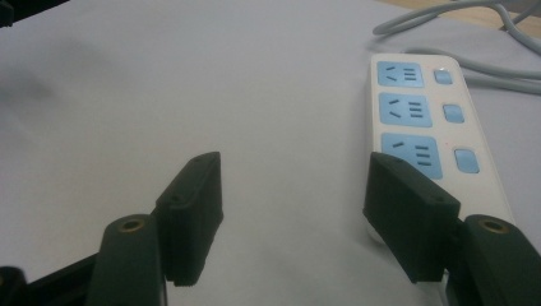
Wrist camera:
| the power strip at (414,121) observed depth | 190 millimeters |
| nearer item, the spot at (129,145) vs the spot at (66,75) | the spot at (129,145) |
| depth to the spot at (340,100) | 252 millimeters |
